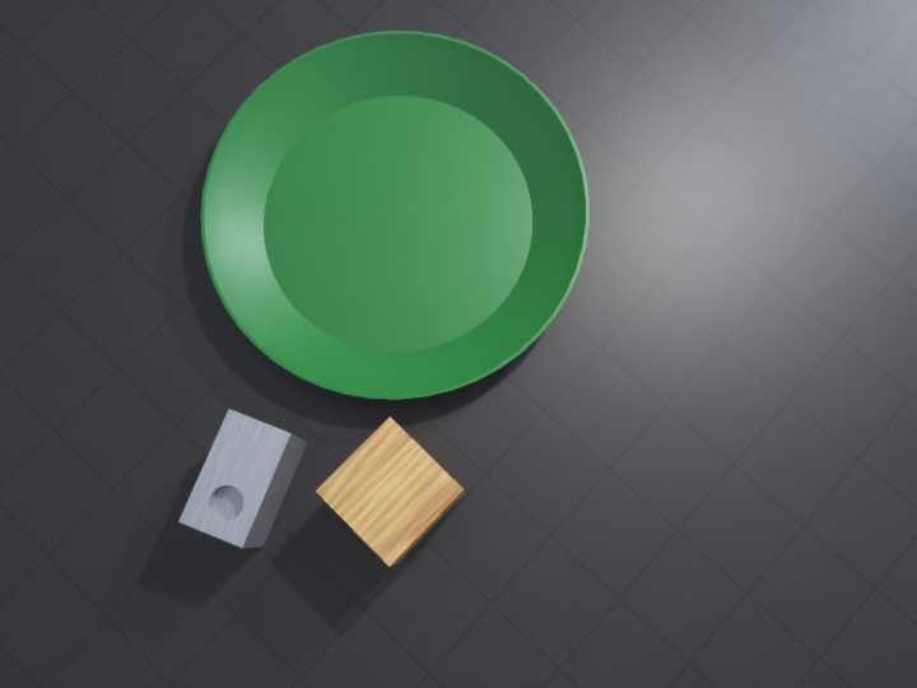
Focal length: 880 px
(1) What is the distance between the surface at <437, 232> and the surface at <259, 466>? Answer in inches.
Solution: About 7.4 inches.
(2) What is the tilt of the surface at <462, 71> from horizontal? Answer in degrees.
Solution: About 37 deg.
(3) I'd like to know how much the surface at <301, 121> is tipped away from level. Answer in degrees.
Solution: About 36 deg.
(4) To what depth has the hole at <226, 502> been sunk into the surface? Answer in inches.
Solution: About 0.4 inches.
